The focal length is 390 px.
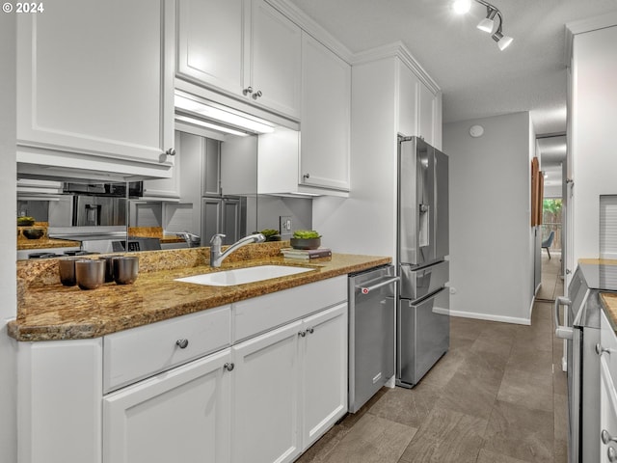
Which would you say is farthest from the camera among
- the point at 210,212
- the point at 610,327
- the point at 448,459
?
the point at 210,212

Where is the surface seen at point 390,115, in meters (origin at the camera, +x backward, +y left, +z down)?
(-2.82, -0.59, -0.84)

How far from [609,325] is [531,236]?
4135 millimetres

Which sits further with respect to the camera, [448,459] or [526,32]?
[526,32]

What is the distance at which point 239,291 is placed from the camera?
1.46m

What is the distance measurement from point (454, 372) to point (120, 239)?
8.34 ft

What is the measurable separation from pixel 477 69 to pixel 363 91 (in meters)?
1.08

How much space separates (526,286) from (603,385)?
140 inches

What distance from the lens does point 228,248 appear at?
212 cm

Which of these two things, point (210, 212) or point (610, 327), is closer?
point (610, 327)

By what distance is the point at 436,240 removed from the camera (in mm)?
3066

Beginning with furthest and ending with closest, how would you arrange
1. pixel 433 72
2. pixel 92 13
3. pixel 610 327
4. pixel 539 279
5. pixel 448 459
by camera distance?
pixel 539 279 → pixel 433 72 → pixel 448 459 → pixel 92 13 → pixel 610 327

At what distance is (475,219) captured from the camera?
4.65m

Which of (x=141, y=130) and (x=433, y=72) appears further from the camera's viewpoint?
(x=433, y=72)

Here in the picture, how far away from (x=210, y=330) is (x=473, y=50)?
109 inches

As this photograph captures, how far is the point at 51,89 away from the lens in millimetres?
1257

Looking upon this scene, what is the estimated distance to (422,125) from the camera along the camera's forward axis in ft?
10.8

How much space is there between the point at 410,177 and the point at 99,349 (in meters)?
2.24

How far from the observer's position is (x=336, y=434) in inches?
83.6

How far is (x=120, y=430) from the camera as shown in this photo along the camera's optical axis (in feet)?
3.49

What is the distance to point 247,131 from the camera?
250cm

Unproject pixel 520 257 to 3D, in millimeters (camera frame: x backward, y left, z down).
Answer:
(-4387, -2373, 286)

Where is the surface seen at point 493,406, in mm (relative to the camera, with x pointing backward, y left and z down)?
(-2465, -1163, 1102)
